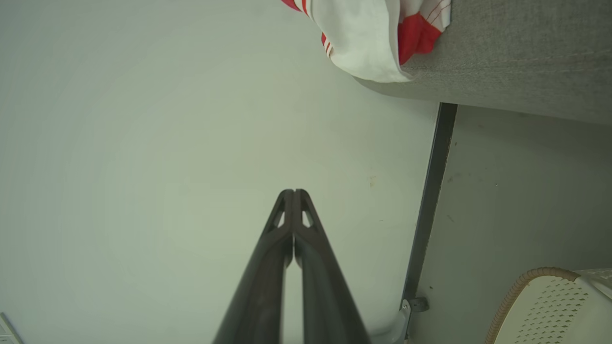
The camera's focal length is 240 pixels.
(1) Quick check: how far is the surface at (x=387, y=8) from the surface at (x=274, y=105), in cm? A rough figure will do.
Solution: I get 41 centimetres.
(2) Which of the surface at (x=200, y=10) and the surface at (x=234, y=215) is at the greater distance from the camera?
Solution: That would be the surface at (x=234, y=215).
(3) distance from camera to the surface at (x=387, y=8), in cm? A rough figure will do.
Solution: Somewhere near 15 centimetres.
